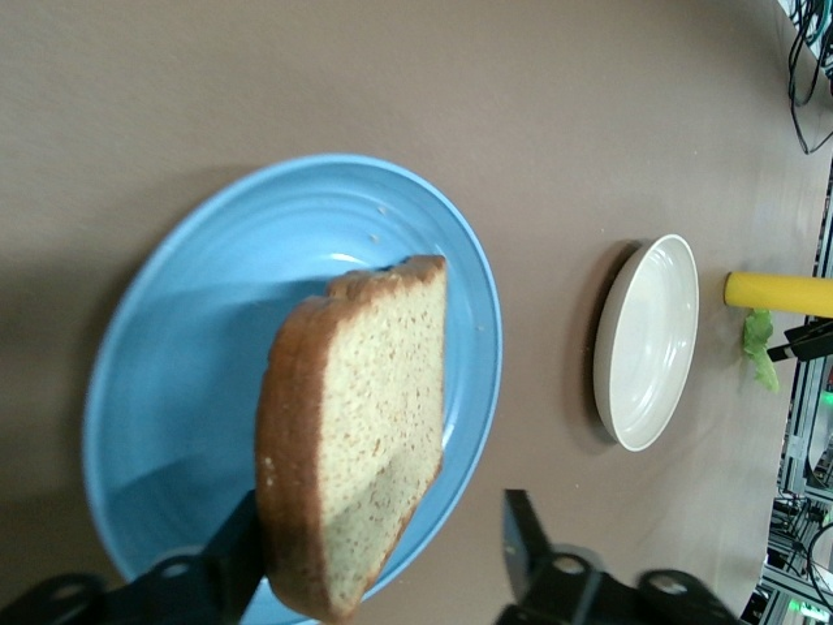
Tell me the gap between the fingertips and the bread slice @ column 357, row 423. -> 45 millimetres
